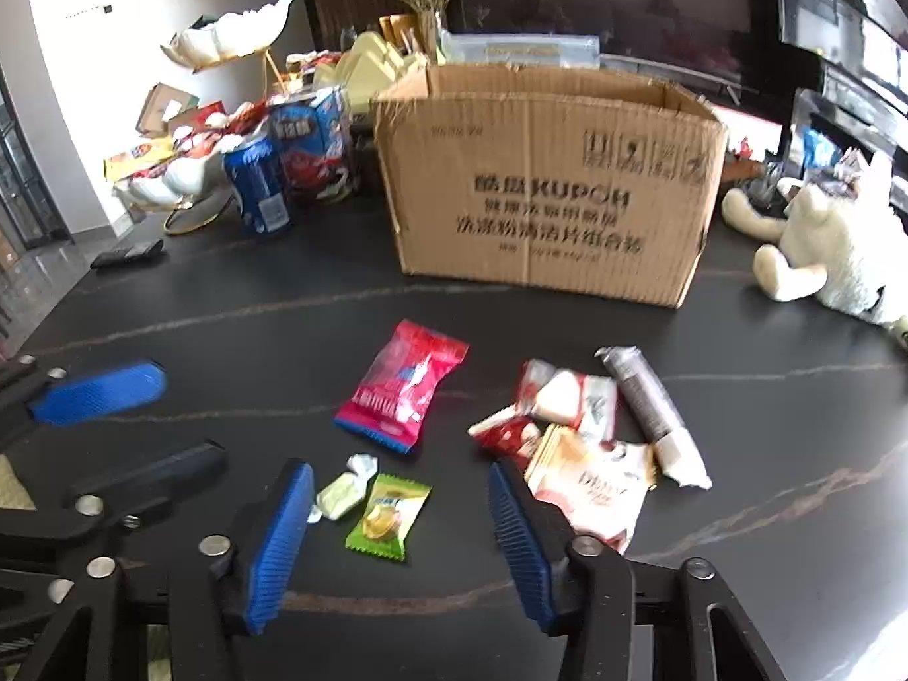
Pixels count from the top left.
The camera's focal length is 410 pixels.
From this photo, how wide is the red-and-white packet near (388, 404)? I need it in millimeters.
41 millimeters wide.
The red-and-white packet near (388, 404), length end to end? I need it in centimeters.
I'd say 7.4 centimeters.
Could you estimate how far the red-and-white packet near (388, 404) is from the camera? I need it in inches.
Roughly 9.0 inches.
